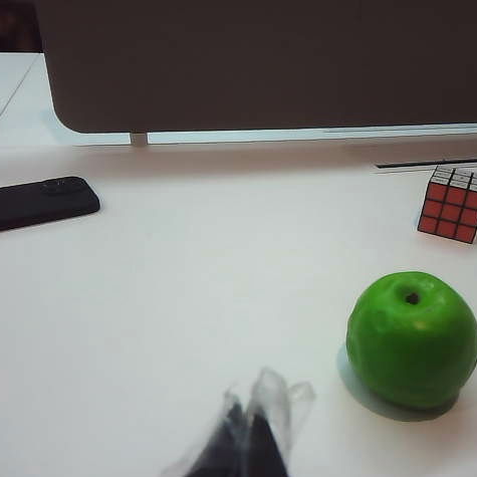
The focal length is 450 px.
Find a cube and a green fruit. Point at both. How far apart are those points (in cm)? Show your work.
Cube: pixel (456, 191), depth ≈ 45.7 cm
Green fruit: pixel (414, 336), depth ≈ 25.5 cm
Gap in the image plane ≈ 14.2 cm
Depth gap = 45.7 - 25.5 = 20.2 cm
Total distance = sqrt(gap in the image plane^2 + depth gap^2) = sqrt(14.2^2 + 20.2^2) = 24.7 cm
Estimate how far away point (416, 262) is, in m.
0.43
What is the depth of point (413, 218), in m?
0.52
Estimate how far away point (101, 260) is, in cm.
40.0
